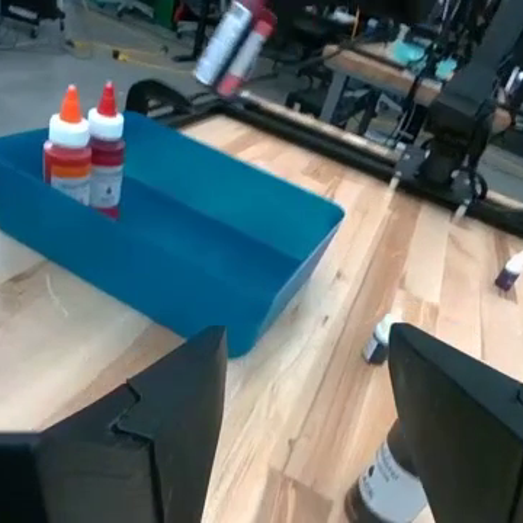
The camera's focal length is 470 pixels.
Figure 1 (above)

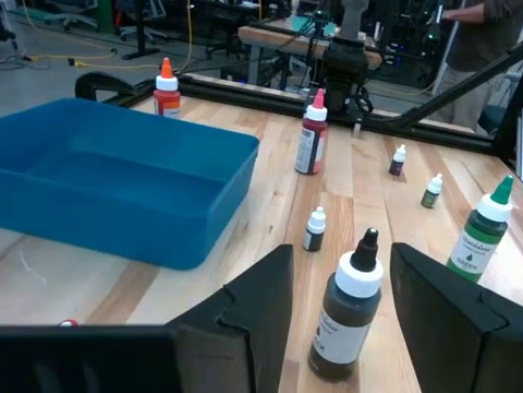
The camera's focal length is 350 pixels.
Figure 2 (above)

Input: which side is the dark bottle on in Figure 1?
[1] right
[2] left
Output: [1]
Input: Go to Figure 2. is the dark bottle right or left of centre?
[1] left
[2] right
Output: [2]
